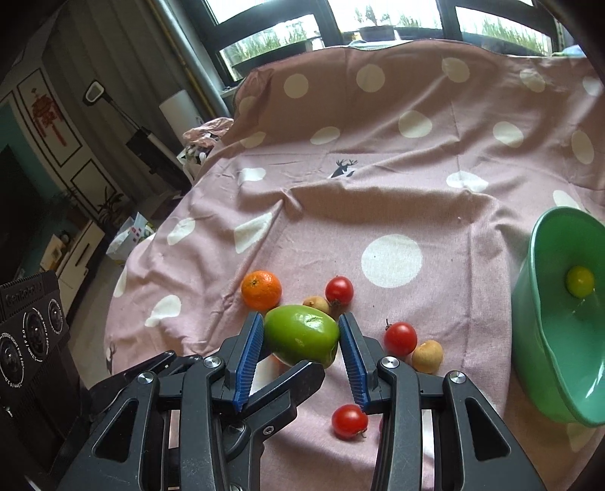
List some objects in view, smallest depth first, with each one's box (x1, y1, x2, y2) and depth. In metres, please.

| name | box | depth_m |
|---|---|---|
| red cherry tomato | [331, 404, 368, 440] | 0.140 |
| small brown potato | [411, 340, 444, 374] | 0.151 |
| red cherry tomato | [384, 322, 417, 358] | 0.169 |
| small brown potato | [302, 296, 330, 315] | 0.215 |
| red cherry tomato | [325, 276, 354, 306] | 0.218 |
| white paper roll | [159, 90, 203, 145] | 0.842 |
| potted plant | [98, 187, 124, 235] | 1.628 |

